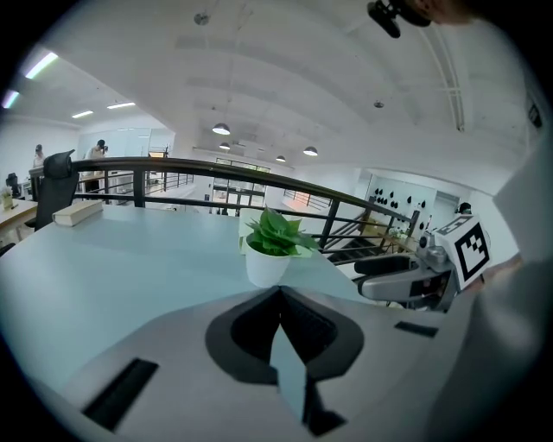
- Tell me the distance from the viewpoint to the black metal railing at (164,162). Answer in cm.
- 52 cm.
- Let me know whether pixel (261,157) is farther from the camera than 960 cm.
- Nope.
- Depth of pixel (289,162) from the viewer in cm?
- 682 cm.
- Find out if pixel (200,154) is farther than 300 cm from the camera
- Yep.
